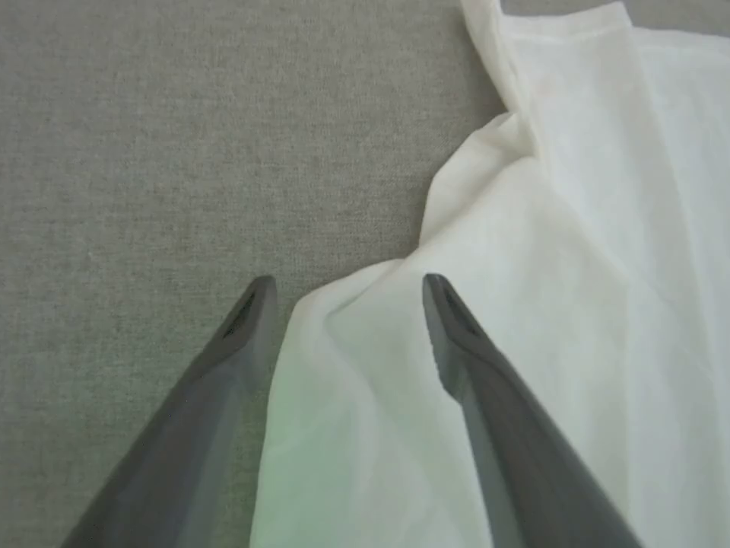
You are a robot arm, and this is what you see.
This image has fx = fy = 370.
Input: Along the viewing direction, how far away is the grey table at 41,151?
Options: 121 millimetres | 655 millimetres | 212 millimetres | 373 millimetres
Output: 121 millimetres
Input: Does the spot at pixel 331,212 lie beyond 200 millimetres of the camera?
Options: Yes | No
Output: No
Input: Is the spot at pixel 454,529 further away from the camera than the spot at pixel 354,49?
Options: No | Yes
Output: No
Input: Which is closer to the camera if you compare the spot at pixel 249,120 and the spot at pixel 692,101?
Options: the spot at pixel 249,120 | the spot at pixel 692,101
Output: the spot at pixel 249,120
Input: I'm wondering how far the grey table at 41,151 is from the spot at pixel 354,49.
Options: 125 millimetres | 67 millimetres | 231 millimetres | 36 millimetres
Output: 125 millimetres
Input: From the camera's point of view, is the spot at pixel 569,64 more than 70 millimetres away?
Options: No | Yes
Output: Yes
